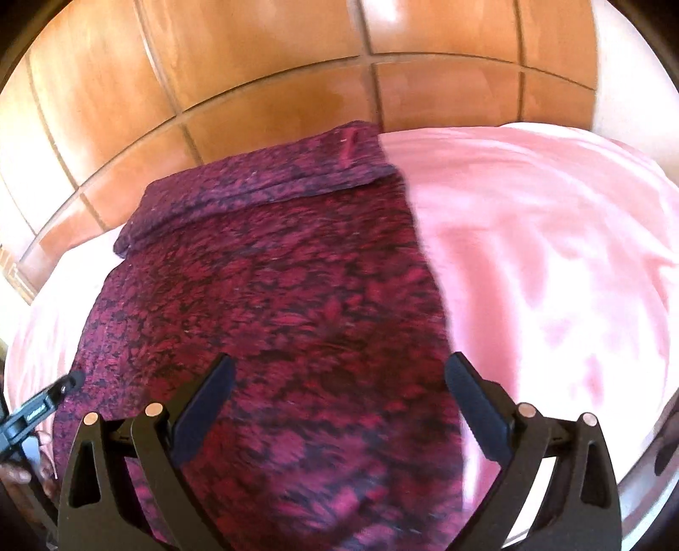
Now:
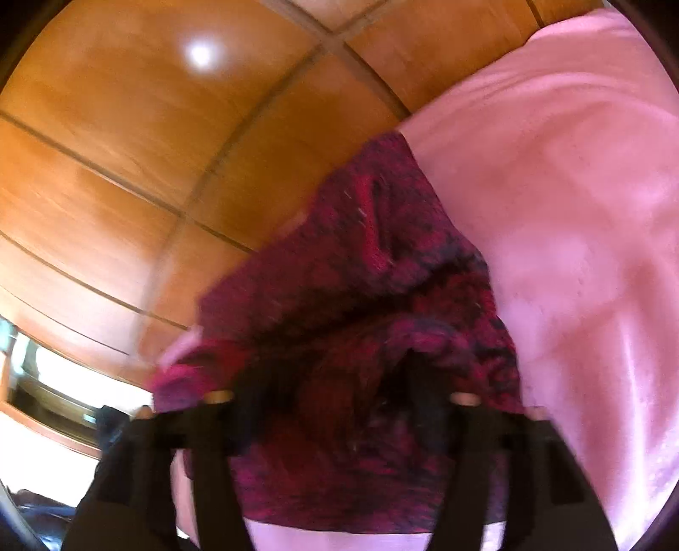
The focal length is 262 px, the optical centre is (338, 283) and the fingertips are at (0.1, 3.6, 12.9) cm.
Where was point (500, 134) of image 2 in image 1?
[443, 155]
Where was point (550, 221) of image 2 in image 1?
[457, 189]
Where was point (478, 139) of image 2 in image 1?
[427, 153]
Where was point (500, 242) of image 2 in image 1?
[420, 189]
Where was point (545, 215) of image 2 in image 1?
[455, 187]
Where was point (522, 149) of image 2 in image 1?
[454, 163]
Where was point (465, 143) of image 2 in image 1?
[417, 153]
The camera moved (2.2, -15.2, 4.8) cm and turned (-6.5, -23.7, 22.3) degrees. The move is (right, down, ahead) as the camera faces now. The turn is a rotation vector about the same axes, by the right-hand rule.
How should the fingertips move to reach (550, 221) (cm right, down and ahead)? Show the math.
Match in image 1: (457, 189)
Lens distortion: too large to triangulate
Depth ≈ 13.3 cm
Right of the camera ≈ 14.8 cm
Down from the camera ≈ -4.3 cm
From the fingertips = (right, down, depth) - fingertips = (14.8, -4.3, 13.3) - (0.1, 3.6, 12.9) = (14.7, -7.9, 0.4) cm
Is that point where the fingertips would close? no
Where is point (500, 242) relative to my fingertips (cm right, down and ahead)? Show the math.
Match in image 1: (420, 189)
Lens distortion: too large to triangulate
Depth ≈ 16.0 cm
Right of the camera ≈ 11.7 cm
Down from the camera ≈ -2.9 cm
From the fingertips = (right, down, depth) - fingertips = (11.7, -2.9, 16.0) - (0.1, 3.6, 12.9) = (11.6, -6.5, 3.1) cm
Is that point where the fingertips would close? no
